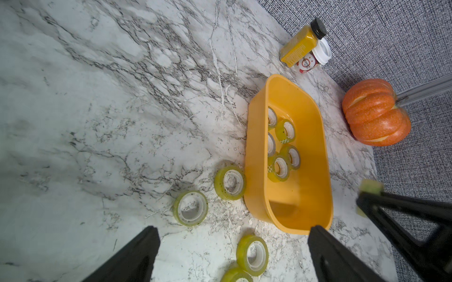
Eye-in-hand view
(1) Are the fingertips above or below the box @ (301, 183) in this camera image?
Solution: below
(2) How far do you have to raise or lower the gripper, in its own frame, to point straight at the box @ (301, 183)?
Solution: down by 12.2 centimetres
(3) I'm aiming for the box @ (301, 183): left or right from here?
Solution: right
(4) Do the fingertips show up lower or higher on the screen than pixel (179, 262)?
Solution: higher
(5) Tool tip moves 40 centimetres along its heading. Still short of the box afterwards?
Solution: no
